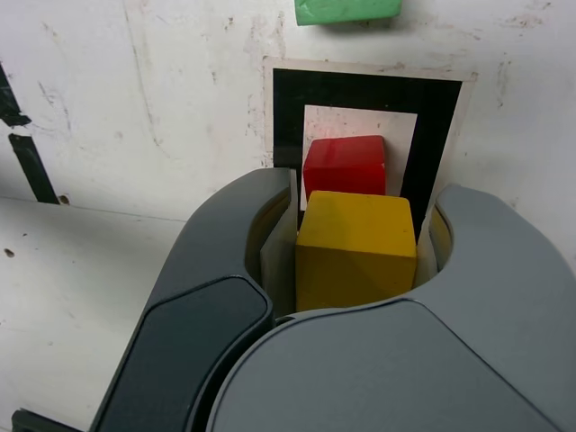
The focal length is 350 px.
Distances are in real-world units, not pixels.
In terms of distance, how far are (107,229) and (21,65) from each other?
123 mm

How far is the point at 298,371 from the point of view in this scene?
2.15 inches

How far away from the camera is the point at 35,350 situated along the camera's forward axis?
1.349ft

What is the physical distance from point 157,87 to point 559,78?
209 millimetres

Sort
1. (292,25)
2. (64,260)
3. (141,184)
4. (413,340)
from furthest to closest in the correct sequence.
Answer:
(64,260) > (141,184) > (292,25) > (413,340)

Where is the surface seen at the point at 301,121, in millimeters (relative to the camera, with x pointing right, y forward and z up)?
(9, 200, 54)

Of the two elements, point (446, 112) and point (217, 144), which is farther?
point (217, 144)

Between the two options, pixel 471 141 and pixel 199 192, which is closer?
pixel 471 141

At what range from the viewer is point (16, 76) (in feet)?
0.710

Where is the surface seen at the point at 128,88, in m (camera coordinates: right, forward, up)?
(-0.093, 0.208, 0.076)

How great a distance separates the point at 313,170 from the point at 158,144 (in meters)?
0.112

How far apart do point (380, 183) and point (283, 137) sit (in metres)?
0.068

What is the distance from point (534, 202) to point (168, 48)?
8.82 inches

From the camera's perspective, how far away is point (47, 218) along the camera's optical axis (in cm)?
28.2

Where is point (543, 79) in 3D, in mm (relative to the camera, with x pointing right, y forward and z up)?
(124, 167, 66)

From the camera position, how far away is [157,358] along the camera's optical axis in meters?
0.062

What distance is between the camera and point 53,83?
21.4cm

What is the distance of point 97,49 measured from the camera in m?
0.197

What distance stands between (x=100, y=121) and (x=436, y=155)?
0.679ft

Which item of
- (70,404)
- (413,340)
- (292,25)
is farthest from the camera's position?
(70,404)

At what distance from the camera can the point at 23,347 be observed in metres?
0.412

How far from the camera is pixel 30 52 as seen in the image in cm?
20.6
